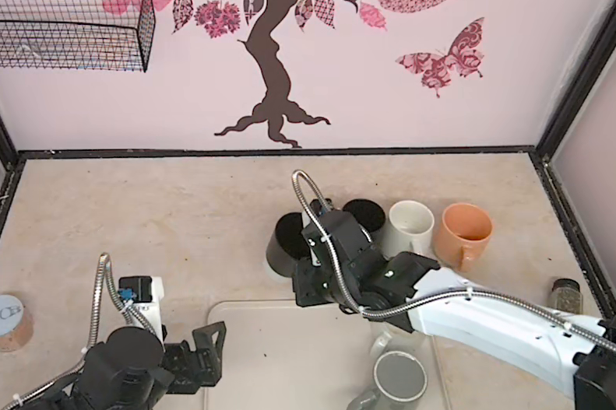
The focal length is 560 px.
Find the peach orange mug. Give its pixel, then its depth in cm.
(462, 240), 98.6 cm
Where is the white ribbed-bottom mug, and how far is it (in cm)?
(410, 227), 107.7 cm
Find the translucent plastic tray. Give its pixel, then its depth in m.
(293, 369), 0.924 m
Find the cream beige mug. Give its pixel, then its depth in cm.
(399, 351), 81.9 cm
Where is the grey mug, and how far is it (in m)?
(400, 380), 0.793 m
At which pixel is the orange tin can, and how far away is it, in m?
(5, 320), 0.919 m
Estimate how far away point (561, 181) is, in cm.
124.4
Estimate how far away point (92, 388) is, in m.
0.53
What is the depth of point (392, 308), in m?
0.62
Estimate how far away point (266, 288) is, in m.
1.02
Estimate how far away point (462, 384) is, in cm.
89.4
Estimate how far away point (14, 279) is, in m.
1.04
